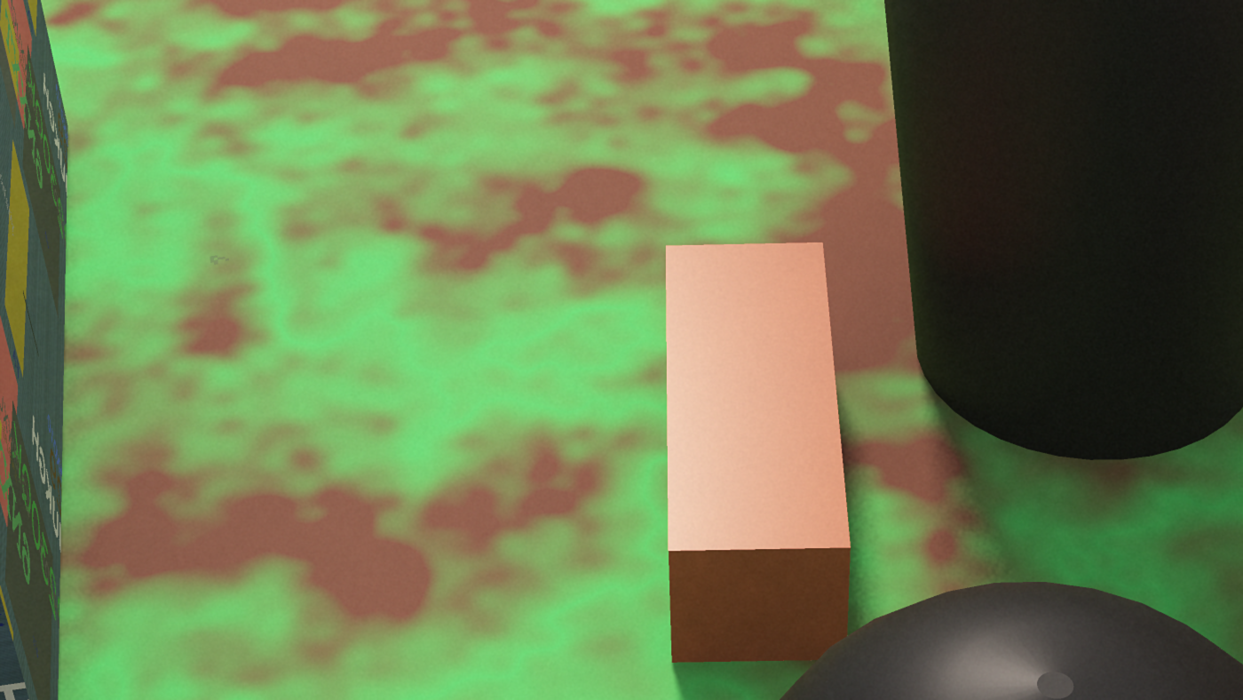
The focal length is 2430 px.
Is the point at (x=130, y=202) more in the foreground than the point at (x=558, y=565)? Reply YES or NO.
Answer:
NO.
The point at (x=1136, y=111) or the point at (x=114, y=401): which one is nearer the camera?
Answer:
The point at (x=1136, y=111) is the nearer one.
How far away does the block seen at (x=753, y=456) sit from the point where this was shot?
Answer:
Roughly 326 millimeters from the viewpoint.
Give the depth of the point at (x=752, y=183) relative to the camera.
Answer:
Somewhere near 410 millimeters.
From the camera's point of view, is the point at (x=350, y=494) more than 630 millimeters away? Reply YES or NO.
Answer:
NO.
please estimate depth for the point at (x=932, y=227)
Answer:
342 millimeters, roughly.
